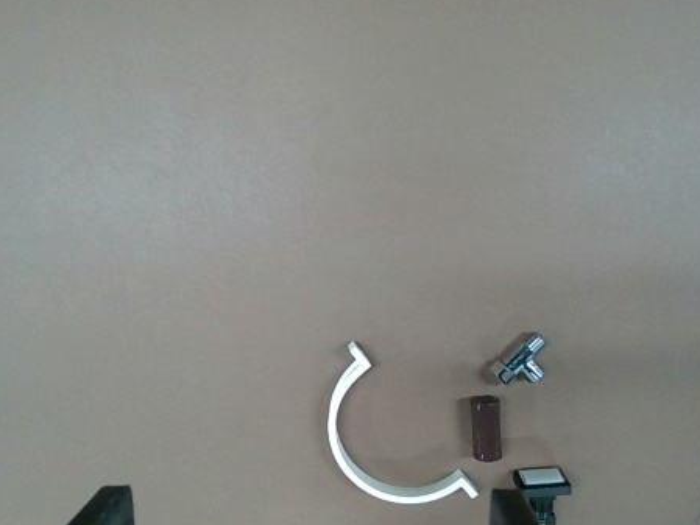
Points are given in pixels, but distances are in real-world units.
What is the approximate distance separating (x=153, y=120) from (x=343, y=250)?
0.23 meters

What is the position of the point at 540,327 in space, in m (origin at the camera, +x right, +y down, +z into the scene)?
(0.193, 0.067, 0.612)

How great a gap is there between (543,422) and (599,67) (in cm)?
36.0

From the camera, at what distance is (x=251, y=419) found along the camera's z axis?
0.62m

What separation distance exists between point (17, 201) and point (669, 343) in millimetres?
678

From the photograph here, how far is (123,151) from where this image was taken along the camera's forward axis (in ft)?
1.99

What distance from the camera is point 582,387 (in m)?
0.61

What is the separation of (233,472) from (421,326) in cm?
25.0

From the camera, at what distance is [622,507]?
2.043 feet

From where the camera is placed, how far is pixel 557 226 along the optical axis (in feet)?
1.99

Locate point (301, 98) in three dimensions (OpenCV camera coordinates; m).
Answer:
(-0.048, -0.160, 0.601)

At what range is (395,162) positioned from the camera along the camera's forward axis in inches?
23.78

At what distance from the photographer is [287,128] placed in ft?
1.98

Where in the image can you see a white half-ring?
(357, 475)

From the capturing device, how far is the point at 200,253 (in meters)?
0.61
